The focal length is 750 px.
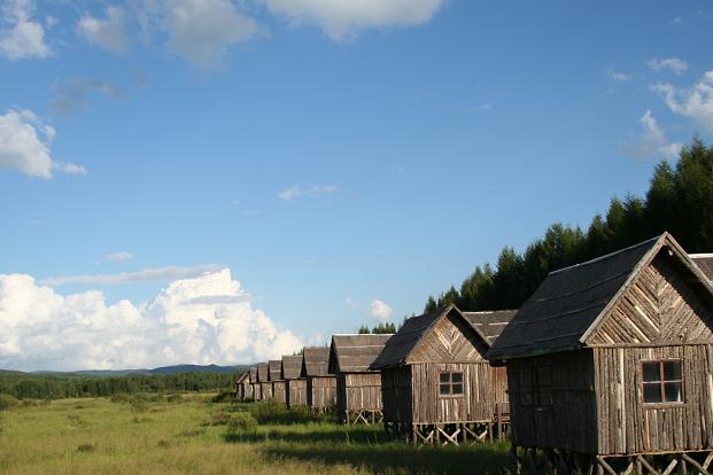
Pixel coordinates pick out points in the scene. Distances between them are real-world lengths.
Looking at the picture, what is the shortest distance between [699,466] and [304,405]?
1758 inches

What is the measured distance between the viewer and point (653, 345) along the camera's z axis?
17547 millimetres

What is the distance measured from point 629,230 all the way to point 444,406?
2982 centimetres

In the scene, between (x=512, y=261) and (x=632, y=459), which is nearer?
(x=632, y=459)

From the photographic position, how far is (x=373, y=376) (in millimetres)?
44221

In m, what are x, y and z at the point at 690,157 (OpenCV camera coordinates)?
(23.81, -5.63, 53.62)

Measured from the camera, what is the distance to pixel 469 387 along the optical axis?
31.5m

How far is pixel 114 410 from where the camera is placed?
2588 inches

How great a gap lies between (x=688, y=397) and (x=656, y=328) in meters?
1.80

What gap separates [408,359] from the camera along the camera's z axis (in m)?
31.2

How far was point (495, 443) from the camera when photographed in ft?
96.3

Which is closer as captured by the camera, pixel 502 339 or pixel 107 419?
pixel 502 339

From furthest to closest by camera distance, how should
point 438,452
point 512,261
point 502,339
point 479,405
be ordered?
point 512,261, point 479,405, point 438,452, point 502,339

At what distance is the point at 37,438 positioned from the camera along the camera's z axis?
34502 mm

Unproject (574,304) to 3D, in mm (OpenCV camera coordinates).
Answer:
(5592, 1735, 19055)

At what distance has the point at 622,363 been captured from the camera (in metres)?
17.3

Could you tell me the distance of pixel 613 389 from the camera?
1718 cm

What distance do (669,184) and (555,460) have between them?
124 ft

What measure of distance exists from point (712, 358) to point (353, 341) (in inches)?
1159

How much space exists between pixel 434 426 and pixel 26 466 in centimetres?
1567

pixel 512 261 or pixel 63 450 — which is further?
pixel 512 261

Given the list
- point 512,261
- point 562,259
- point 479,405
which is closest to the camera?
point 479,405

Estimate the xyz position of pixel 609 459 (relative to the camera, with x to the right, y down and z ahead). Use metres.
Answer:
(6.29, 5.54, 18.26)
